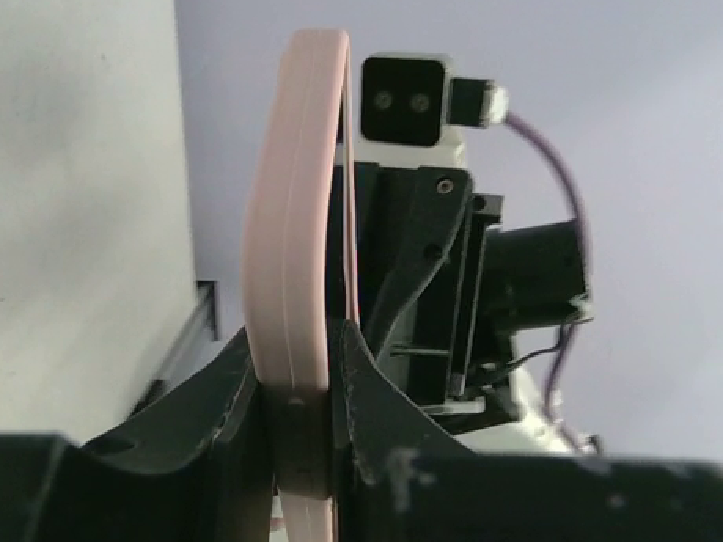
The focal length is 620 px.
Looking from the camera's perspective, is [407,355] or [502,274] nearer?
[407,355]

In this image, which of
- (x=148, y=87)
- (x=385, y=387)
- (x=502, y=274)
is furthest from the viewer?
(x=148, y=87)

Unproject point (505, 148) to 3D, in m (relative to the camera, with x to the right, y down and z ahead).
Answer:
(0.170, -0.146, 0.741)

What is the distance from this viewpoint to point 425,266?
0.763ft

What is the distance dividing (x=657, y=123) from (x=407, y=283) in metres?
0.624

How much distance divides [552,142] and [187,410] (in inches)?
28.32

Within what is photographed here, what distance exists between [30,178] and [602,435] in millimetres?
839

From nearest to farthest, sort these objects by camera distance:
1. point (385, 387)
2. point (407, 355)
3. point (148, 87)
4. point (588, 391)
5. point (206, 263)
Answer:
1. point (385, 387)
2. point (407, 355)
3. point (148, 87)
4. point (206, 263)
5. point (588, 391)

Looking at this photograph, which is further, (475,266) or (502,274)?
(502,274)

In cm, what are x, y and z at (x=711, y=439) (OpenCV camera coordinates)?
(50.4, 24.3, 92.3)

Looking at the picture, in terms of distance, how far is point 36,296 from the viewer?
40.0 centimetres

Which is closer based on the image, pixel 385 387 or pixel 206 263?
pixel 385 387

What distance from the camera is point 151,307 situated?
24.24 inches

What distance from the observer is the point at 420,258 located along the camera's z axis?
0.234 meters

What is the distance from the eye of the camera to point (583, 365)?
87.5 cm

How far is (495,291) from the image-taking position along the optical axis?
1.136 feet

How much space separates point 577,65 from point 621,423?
1.692ft

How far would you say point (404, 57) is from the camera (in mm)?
280

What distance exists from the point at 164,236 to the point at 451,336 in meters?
0.459

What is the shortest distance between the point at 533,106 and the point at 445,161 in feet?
1.597

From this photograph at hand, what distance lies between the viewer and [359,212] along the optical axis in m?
0.263

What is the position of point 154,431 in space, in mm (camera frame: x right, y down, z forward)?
(-26, 20, 78)

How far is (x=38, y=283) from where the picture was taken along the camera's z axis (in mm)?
401
